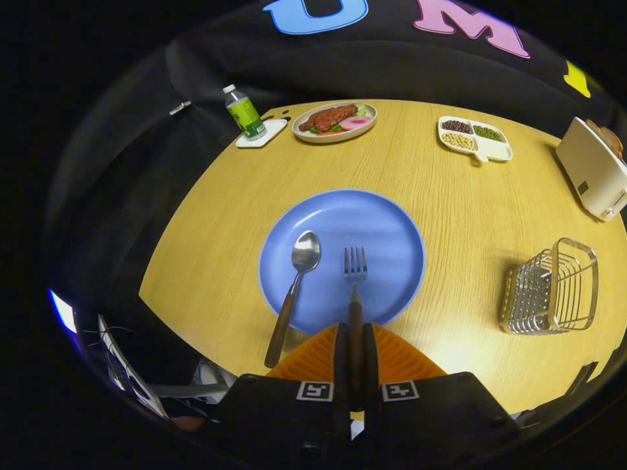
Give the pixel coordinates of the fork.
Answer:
(355, 281)

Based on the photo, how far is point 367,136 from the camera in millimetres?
421

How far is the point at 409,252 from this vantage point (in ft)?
0.801

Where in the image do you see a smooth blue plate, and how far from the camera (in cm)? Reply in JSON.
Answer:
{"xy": [385, 222], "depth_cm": 27.8}

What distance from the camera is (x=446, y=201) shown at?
27.5cm

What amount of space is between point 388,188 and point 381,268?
0.512 ft

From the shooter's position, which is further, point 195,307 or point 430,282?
point 195,307

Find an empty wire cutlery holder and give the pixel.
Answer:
[552, 290]

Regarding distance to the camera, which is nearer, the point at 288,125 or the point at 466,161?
the point at 466,161

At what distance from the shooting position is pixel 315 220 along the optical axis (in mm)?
318

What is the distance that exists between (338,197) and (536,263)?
282mm

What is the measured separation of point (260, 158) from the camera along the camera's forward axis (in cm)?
49.0

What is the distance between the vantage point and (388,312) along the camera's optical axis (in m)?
0.213

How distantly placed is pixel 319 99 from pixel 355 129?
400 millimetres

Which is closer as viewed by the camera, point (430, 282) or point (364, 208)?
point (430, 282)

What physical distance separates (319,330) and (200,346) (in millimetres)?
232

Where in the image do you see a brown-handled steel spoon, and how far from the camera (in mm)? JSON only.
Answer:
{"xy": [302, 266], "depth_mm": 283}

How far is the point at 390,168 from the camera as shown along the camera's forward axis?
13.62 inches

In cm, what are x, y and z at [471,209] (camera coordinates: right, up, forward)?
(22.9, 4.8, 25.2)

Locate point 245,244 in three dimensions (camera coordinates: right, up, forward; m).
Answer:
(-0.118, -0.017, 0.355)

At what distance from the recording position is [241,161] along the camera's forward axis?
1.693 feet
